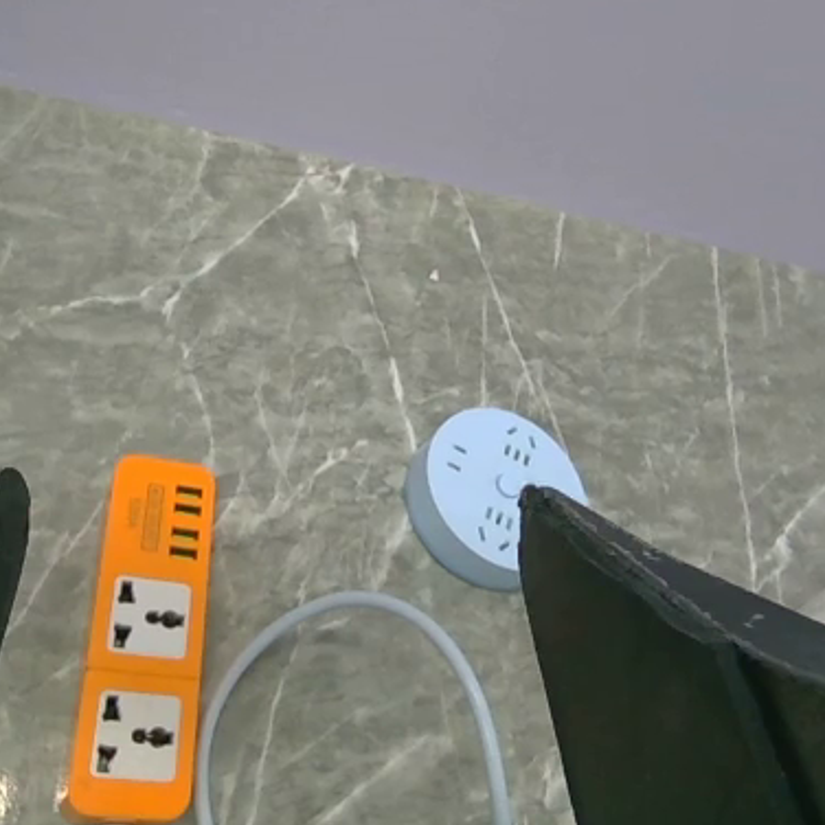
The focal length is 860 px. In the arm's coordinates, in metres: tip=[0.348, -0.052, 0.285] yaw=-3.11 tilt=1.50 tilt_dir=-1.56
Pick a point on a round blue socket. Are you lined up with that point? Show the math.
Round blue socket: pixel (466, 479)
Going straight down, the gripper lands at: (88, 774)
Error right in the image ≈ 0.179 m
Error up in the image ≈ 0.165 m
Image right, in the arm's axes = (cos(yaw), sin(yaw)) = (cos(-3.11), sin(-3.11)) = (-1.000, -0.032)
Image up, in the arm's axes = (-sin(yaw), cos(yaw)) = (0.032, -1.000)
Move = error right · image right + error up · image up = 0.179 · (-1.000, -0.032) + 0.165 · (0.032, -1.000) = (-0.174, -0.171) m
Goal = tip + move = (0.348, -0.052) + (-0.174, -0.171) = (0.174, -0.223) m
Distance to move = √((-0.174)² + (-0.171)²) = 0.244 m
Lined up (within 0.02 m)? 0.244 ≥ 0.02, so no
